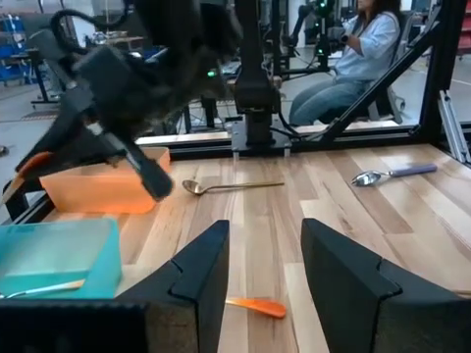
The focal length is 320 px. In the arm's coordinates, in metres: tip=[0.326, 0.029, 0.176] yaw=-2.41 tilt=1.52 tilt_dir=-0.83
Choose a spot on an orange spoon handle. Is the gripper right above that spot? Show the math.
Orange spoon handle: at (268, 307)
Spot straight below the gripper: below the picture
Gap right in the picture ≈ 0.003 m
Gap up in the picture ≈ 0.142 m
Picture right, in the arm's axes = (cos(yaw), sin(yaw)) = (cos(-2.41), sin(-2.41)) = (-0.744, -0.668)
Picture up, in the arm's axes = (-sin(yaw), cos(yaw)) = (0.668, -0.744)
Move = gap right * picture right + gap up * picture up = 0.003 * (-0.744, -0.668) + 0.142 * (0.668, -0.744) = (0.093, -0.108) m
New position = tip + move = (0.326, 0.029) + (0.093, -0.108) = (0.419, -0.079) m
Distance to move = sqrt(0.093^2 + (-0.108)^2) = 0.143 m
Lined up (within 0.02 m)? 0.143 >= 0.02, so no
